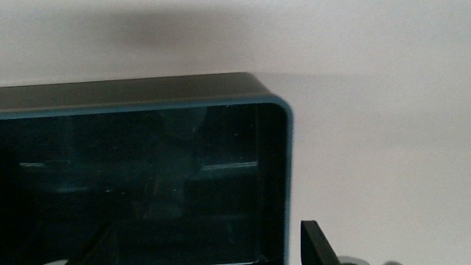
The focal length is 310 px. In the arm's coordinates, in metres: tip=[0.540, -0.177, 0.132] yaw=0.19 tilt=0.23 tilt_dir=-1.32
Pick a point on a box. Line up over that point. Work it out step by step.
Box: pixel (285, 160)
Where the gripper would land: (214, 129)
Offset right in the picture ≈ 0.051 m
Offset up in the picture ≈ 0.006 m (measured in the arm's xy plane; from this camera angle, the point appears below the landing spot)
Picture right, in the arm's axes = (cos(yaw), sin(yaw)) = (cos(0.19), sin(0.19)) = (0.982, 0.189)
Picture up, in the arm's axes = (-sin(yaw), cos(yaw)) = (-0.189, 0.982)
Move = offset right * picture right + offset up * picture up = 0.051 * (0.982, 0.189) + 0.006 * (-0.189, 0.982) = (0.049, 0.016) m
New position = tip + move = (0.540, -0.177) + (0.049, 0.016) = (0.589, -0.161) m
Length of the move = sqrt(0.049^2 + 0.016^2) = 0.052 m
Lined up before the move (within 0.02 m)? 0.052 >= 0.02, so no
